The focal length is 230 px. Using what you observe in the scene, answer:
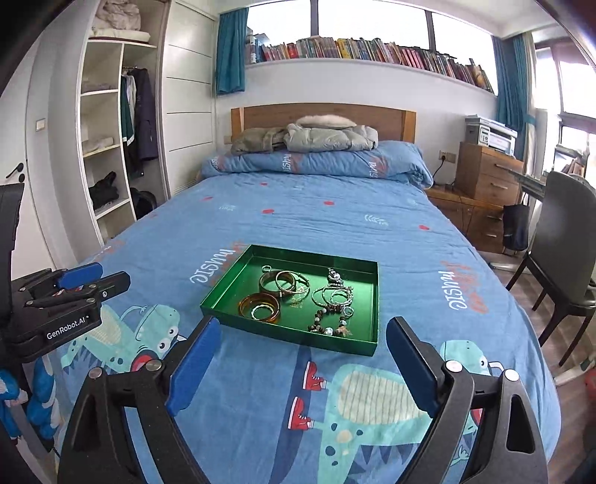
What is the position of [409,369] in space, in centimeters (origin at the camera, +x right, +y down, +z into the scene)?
(4.6, 5.0, 8.4)

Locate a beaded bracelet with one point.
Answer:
(329,322)

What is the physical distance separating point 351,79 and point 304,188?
1.228m

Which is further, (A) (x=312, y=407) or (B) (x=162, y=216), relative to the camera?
(B) (x=162, y=216)

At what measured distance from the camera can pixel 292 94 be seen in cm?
160.8

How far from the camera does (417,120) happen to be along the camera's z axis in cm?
151.2

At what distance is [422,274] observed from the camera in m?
0.501

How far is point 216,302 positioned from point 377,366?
1.014 feet

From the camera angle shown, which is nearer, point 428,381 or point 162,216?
point 428,381

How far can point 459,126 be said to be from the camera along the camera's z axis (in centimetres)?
142.3

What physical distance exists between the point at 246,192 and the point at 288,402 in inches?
38.16

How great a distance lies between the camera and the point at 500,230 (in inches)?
55.12

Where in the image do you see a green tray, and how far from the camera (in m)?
(223,295), 0.436 m

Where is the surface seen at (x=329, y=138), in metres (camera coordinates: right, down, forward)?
(0.164, -0.725, 1.306)

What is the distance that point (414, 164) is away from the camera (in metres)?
1.267

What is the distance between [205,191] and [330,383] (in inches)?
44.93

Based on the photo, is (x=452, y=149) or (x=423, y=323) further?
(x=452, y=149)

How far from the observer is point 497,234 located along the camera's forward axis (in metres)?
1.427

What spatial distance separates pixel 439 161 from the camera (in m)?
1.640
